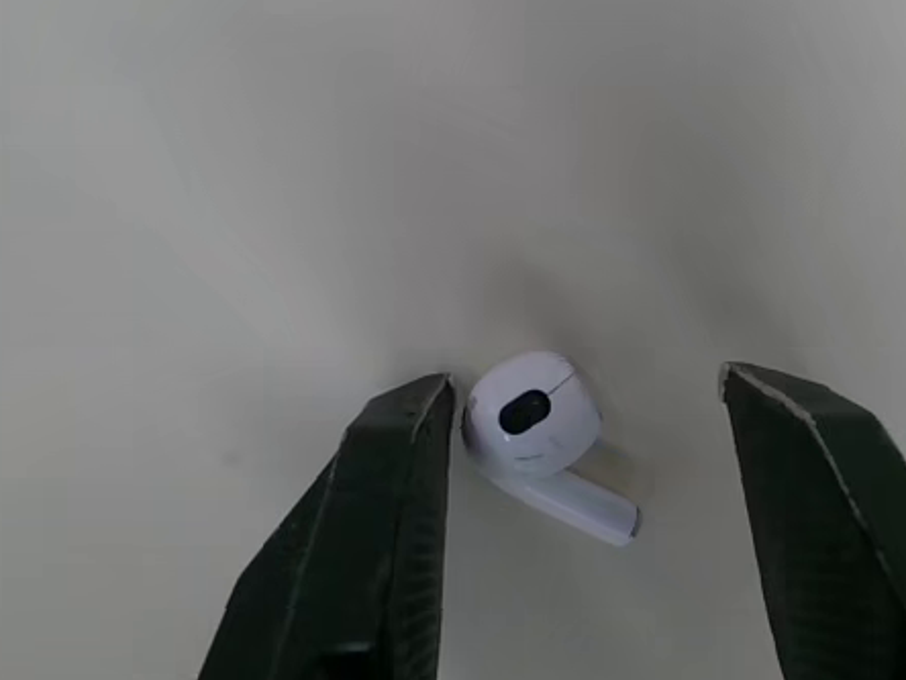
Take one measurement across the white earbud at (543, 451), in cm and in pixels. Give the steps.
Physical size ≈ 2.4 cm
Edge pixels: (500, 364), (584, 532)
Size in the image = √((584 − 500)² + (532 − 364)²) = 188 px
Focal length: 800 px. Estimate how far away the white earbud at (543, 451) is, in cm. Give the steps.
Distance from the camera = focal length × physical size / size in the image = 800 × 2.4 / 188 = 10.2 cm
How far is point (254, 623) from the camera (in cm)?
6.3
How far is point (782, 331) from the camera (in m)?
0.106
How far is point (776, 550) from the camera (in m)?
0.083
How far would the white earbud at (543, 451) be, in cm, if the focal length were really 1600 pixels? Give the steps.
Distance from the camera = focal length × physical size / size in the image = 1600 × 2.4 / 188 = 20.4 cm
